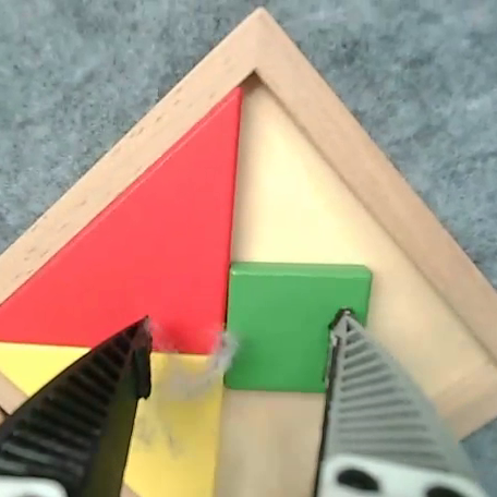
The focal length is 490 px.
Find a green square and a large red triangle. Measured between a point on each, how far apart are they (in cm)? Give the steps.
Green square: pixel (293, 320), depth ≈ 12.4 cm
Large red triangle: pixel (141, 245), depth ≈ 12.1 cm
Difference in the image plane ≈ 4.3 cm
Depth difference = 12.4 - 12.1 = 0.3 cm
Total distance = √(difference in the image plane² + depth difference²) = √(4.3² + 0.3²) = 4.3 cm
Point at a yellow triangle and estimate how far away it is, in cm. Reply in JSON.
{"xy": [169, 447], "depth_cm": 13.7}
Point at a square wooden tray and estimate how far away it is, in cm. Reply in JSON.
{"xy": [342, 135], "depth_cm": 11.2}
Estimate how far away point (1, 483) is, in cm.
7.4
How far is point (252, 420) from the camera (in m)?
0.142
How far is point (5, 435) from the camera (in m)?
0.088
